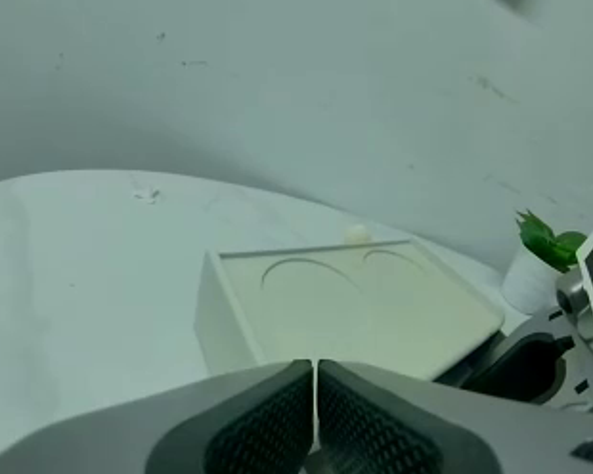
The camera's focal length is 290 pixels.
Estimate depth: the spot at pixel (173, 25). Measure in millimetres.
398
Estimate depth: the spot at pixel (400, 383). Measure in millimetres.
89
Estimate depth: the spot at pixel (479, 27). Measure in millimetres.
356
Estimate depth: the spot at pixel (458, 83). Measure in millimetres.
407
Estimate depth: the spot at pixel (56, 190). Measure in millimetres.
313
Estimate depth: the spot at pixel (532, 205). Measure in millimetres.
498
